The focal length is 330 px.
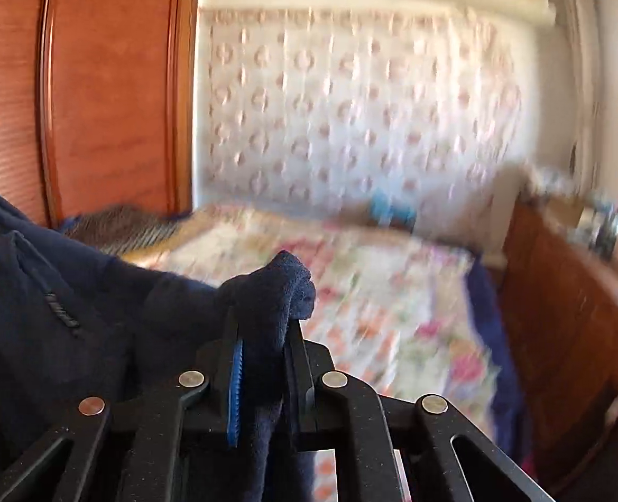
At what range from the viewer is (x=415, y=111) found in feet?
6.627

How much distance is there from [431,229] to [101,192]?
2.084 m

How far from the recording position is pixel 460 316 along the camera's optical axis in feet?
3.414

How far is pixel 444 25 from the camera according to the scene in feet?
5.636

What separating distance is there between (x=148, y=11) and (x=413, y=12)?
1726mm

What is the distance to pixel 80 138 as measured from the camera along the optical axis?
36.86 inches

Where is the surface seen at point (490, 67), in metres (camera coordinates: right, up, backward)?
(1.315, 1.222, -1.742)

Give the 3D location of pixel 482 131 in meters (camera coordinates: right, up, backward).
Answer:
(1.234, 0.796, -1.925)

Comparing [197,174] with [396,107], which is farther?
[197,174]

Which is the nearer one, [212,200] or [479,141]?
[479,141]

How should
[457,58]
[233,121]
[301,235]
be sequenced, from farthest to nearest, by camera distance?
1. [233,121]
2. [457,58]
3. [301,235]

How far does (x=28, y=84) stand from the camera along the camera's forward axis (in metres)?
0.663

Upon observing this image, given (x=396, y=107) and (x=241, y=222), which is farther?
(x=396, y=107)

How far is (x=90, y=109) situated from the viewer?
0.943 meters

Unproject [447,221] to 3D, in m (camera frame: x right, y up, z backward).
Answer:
(1.013, 0.204, -2.210)

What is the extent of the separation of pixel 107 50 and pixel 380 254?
1.442 meters

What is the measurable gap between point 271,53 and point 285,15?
0.329 metres

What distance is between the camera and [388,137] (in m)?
2.144

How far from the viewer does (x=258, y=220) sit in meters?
1.607

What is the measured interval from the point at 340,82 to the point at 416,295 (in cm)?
163.1

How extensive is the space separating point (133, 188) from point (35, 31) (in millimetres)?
832

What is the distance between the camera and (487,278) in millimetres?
1303

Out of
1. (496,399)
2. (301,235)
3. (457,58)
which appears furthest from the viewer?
(457,58)
